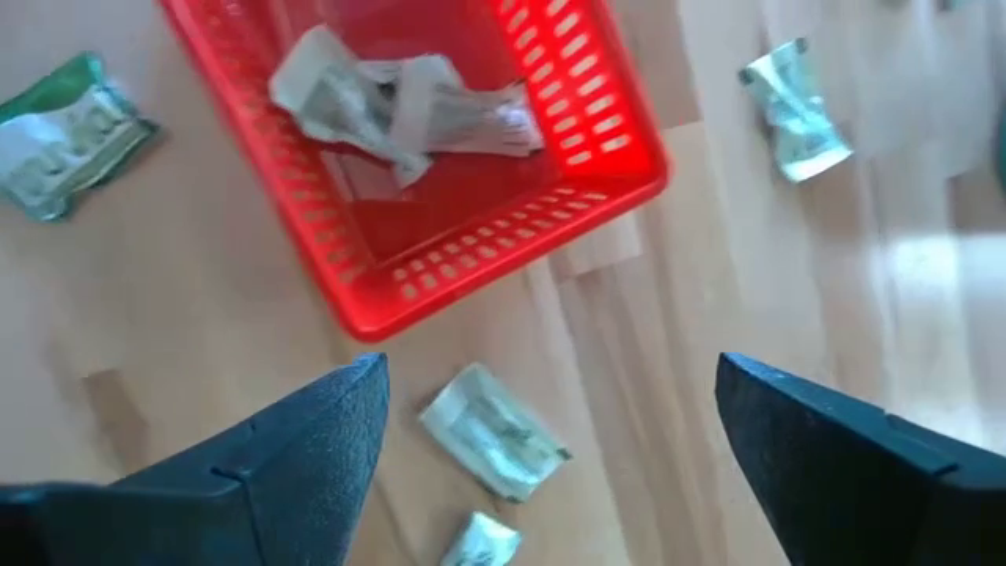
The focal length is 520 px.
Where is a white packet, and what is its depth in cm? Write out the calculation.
Location: (477, 418)
Endpoints: (464, 465), (522, 408)
Apparent size = √((522 − 464)² + (465 − 408)²) = 81 px
Actual size ≈ 3.3 cm
Distance = focal length × actual size / apparent size = 520 × 3.3 / 81 = 21.2 cm
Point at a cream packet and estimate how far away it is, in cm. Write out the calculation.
Location: (811, 150)
Endpoints: (770, 53), (821, 172)
Apparent size = √((821 − 770)² + (172 − 53)²) = 129 px
Actual size ≈ 6.1 cm
Distance = focal length × actual size / apparent size = 520 × 6.1 / 129 = 24.6 cm
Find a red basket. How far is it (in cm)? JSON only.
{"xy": [406, 250], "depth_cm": 19.7}
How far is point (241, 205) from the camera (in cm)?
18.4
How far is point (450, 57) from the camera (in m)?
0.197
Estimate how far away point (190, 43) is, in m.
0.129
